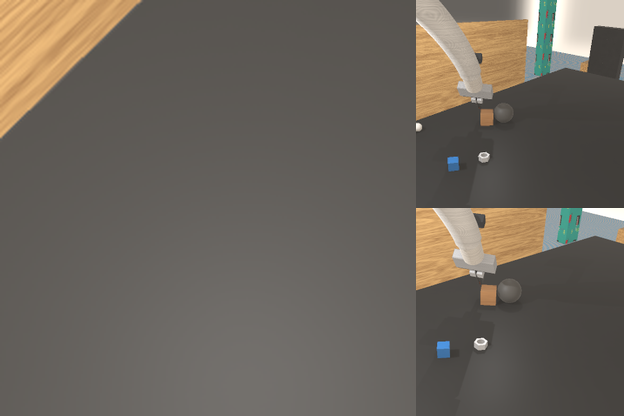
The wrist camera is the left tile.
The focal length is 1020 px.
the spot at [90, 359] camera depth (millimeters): 225
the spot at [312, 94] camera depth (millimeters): 264
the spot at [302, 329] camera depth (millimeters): 228
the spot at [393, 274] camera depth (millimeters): 235
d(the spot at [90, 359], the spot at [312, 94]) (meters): 0.09
